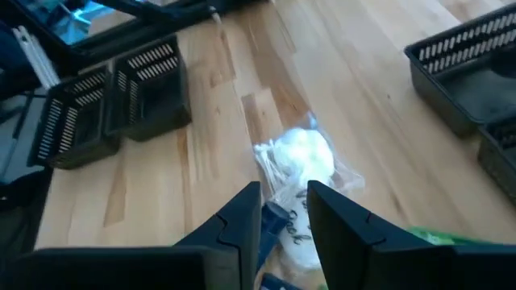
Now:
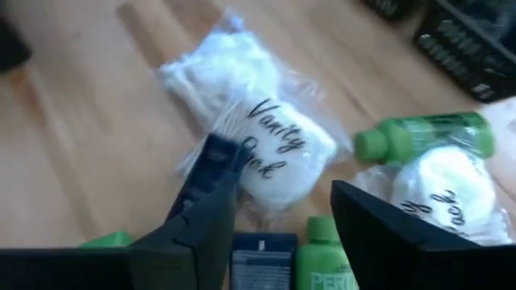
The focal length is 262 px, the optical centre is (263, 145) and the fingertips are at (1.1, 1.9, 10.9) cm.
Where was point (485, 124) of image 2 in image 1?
out of view
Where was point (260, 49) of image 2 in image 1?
[322, 146]
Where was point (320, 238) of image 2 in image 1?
out of view
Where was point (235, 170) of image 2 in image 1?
[275, 231]
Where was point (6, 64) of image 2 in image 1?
[179, 123]
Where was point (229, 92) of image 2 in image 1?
[291, 174]
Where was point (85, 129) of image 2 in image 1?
[204, 174]
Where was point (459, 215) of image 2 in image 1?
out of view
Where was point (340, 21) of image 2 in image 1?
[407, 129]
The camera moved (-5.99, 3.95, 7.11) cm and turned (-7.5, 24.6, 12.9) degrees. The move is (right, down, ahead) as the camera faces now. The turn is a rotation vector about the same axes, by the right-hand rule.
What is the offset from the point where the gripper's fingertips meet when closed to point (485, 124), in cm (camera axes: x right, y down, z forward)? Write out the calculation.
Match in image 1: out of view, so can't triangulate
Depth ≈ 18.7 cm
Right of the camera ≈ 16.1 cm
Down from the camera ≈ -1.5 cm
From the fingertips = (right, down, depth) − fingertips = (16.1, -1.5, 18.7) − (1.1, 1.9, 10.9) = (15.0, -3.4, 7.8) cm
Between the fingers? no
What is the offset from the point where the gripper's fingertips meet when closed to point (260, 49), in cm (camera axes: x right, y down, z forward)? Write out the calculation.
Match in image 1: (322, 146)
Lens distortion: small
Corrected for the turn = (322, 146) rotated by (7.5, -24.6, -12.9) degrees = (203, 111)
Parallax in y = 111 − 49 = 62 px
Pixels from centre = 111 − 145 = -34 px
Depth = (focal length × move down − pixels from centre × move ahead) / parallax = (262 × 3.95 − (-34) × 7.11) / 62 = (1034.9 − (-241.74)) / 62 = 1276.64 / 62 = 20.6 cm
Right of the camera = (x − centre x) × depth / focal length = (260 − 263) × 20.6 / 262 = -0.2 cm
Down from the camera = (y − centre y) × depth / focal length = (49 − 145) × 20.6 / 262 = -7.5 cm
From the fingertips = (right, down, depth) − fingertips = (-0.2, -7.5, 20.6) − (1.1, 1.9, 10.9) = (-1.3, -9.4, 9.7) cm
Between the fingers? no
